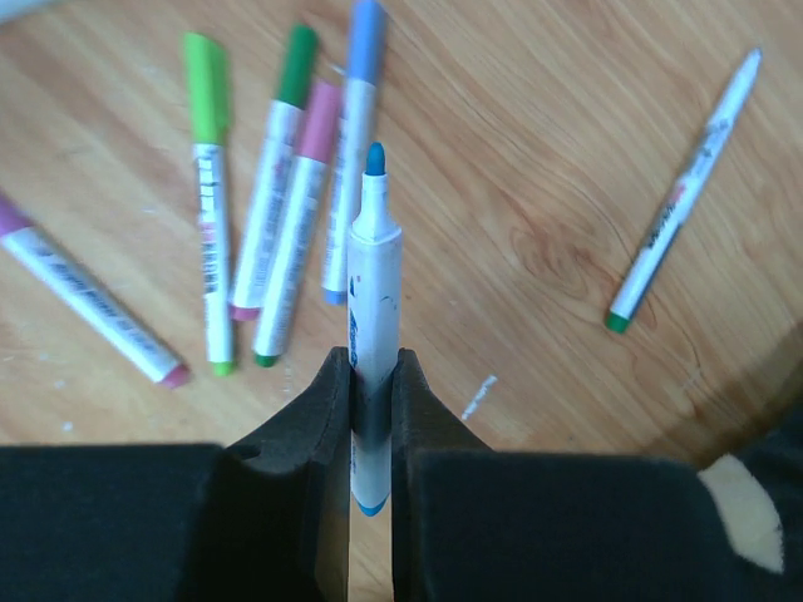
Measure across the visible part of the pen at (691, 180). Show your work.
Physical size ≈ 13.0 cm
Opposite edges: (612, 329), (761, 51)
Apparent size = √((761 - 612)² + (329 - 51)²) = 315 px
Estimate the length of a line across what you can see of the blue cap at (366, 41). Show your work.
Physical size ≈ 1.4 cm
Opposite edges: (350, 40), (384, 43)
Apparent size = √((384 - 350)² + (43 - 40)²) = 34 px
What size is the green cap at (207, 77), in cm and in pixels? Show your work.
Physical size ≈ 4.0 cm
Opposite edges: (204, 36), (213, 143)
Apparent size = √((213 - 204)² + (143 - 36)²) = 107 px
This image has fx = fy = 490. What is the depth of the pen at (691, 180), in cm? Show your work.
Distance from the camera = focal length × physical size / apparent size = 490 × 13.0 / 315 = 20.2 cm
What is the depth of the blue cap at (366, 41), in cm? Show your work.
Distance from the camera = focal length × physical size / apparent size = 490 × 1.4 / 34 = 20.2 cm
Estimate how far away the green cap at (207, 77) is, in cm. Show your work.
Distance from the camera = focal length × physical size / apparent size = 490 × 4.0 / 107 = 18.3 cm
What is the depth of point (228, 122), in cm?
20.3
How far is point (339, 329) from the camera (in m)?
0.22
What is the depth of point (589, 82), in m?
0.21
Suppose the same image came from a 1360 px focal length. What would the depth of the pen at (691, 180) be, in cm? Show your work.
Distance from the camera = focal length × physical size / apparent size = 1360 × 13.0 / 315 = 56.1 cm
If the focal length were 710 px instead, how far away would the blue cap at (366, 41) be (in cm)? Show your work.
Distance from the camera = focal length × physical size / apparent size = 710 × 1.4 / 34 = 29.2 cm
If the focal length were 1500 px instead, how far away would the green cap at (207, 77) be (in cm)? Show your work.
Distance from the camera = focal length × physical size / apparent size = 1500 × 4.0 / 107 = 56.1 cm
